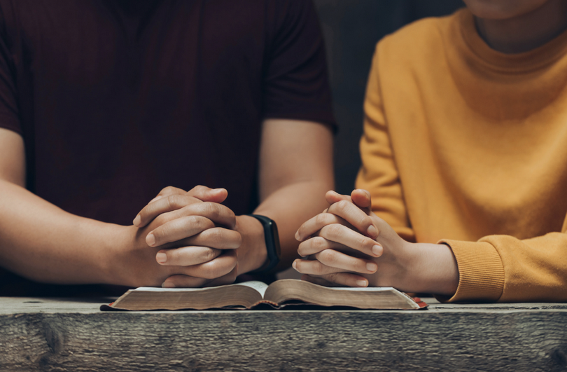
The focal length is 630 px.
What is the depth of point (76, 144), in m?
0.804
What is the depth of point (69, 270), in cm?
67.6
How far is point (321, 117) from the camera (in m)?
0.861
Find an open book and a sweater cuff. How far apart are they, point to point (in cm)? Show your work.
Open book: at (263, 295), depth ≈ 55.6 cm
Sweater cuff: at (476, 272), depth ≈ 61.4 cm
Difference in the image plane ≈ 20.7 cm
Depth difference = 61.4 − 55.6 = 5.8 cm
Straight-line distance = √(difference in the image plane² + depth difference²) = √(20.7² + 5.8²) = 21.5 cm
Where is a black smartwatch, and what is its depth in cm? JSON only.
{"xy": [269, 244], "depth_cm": 71.5}
